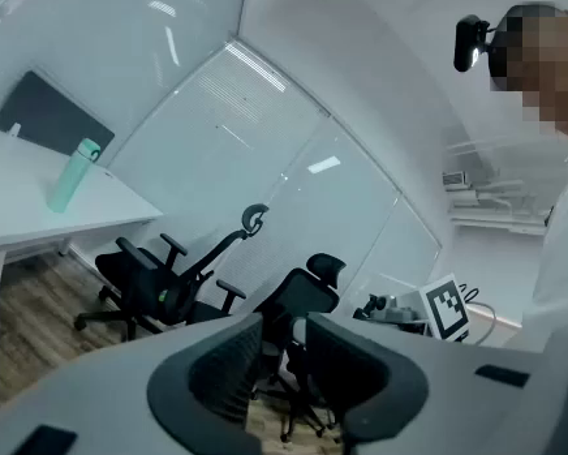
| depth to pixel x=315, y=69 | 1.61m |
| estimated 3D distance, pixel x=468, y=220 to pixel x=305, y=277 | 2.83m |
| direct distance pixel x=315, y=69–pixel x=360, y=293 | 2.39m |
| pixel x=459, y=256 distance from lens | 2.52m |
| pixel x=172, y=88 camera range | 1.26m |
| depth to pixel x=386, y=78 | 1.76m |
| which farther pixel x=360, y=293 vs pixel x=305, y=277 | pixel x=360, y=293 |
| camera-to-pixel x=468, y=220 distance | 2.35m |
